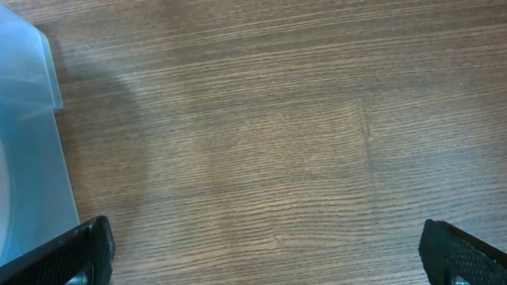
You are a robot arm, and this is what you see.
### distance from fingertips to the container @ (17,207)? (Unit: inches) Just the number.
6.5

